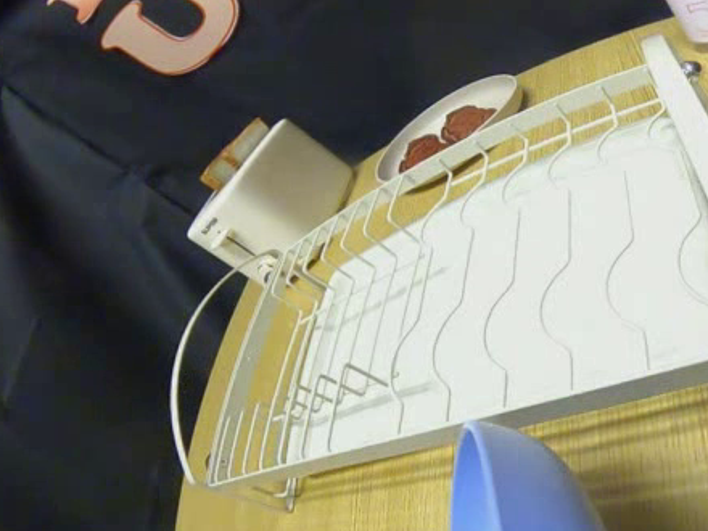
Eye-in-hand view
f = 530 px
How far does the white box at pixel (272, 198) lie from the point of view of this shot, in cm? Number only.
63.5

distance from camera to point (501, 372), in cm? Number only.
29.4

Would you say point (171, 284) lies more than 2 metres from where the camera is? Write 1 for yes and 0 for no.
0

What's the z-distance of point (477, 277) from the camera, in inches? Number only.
14.6

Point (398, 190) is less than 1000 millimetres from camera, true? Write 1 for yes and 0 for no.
1

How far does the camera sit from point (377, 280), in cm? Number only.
48.1

